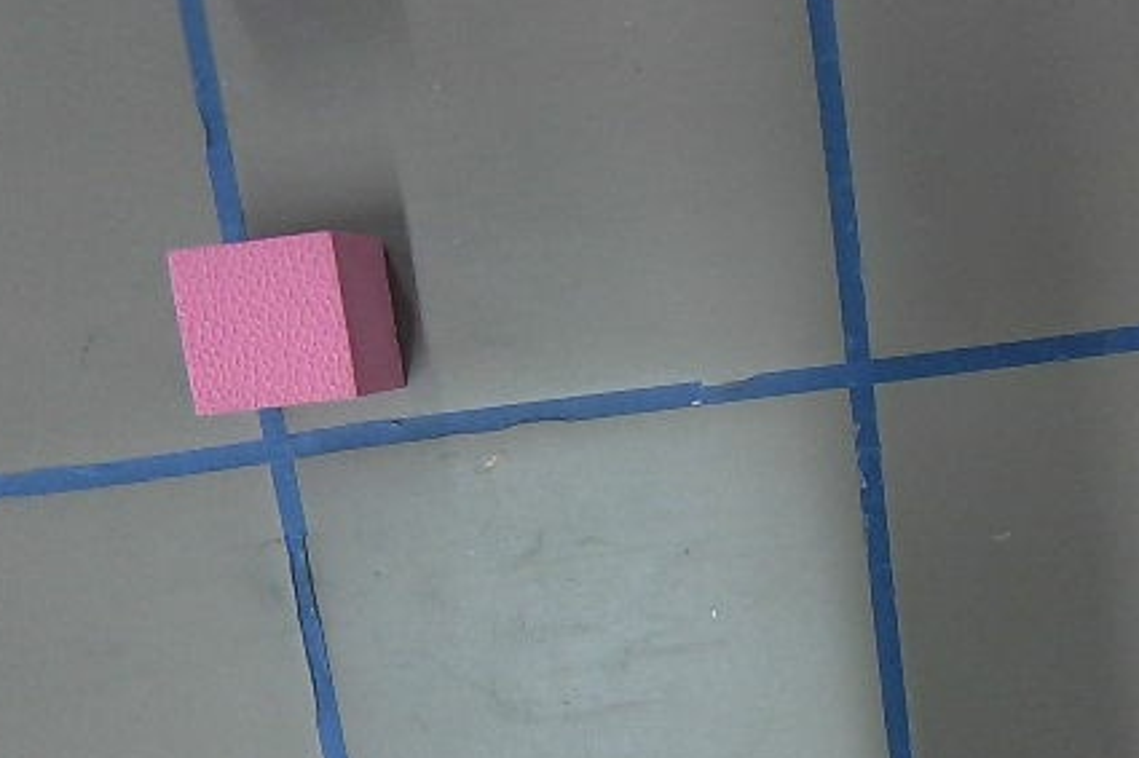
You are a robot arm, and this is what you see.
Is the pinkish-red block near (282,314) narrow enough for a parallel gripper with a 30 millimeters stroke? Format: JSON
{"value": false}
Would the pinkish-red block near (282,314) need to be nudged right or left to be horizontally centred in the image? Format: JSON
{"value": "right"}
